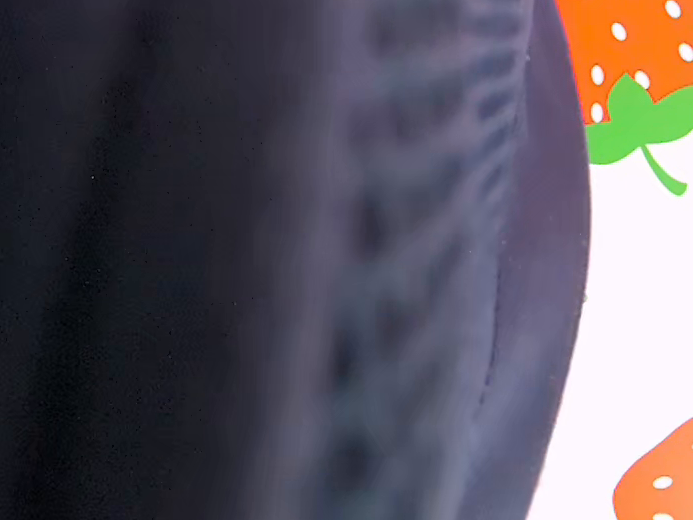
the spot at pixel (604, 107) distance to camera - 61.2 cm
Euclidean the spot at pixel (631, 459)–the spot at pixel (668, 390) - 7.1 cm
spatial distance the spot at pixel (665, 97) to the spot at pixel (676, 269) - 14.1 cm
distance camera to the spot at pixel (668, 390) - 62.7 cm
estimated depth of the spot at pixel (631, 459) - 64.5 cm
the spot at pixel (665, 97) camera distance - 59.7 cm
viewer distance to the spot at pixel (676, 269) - 61.2 cm
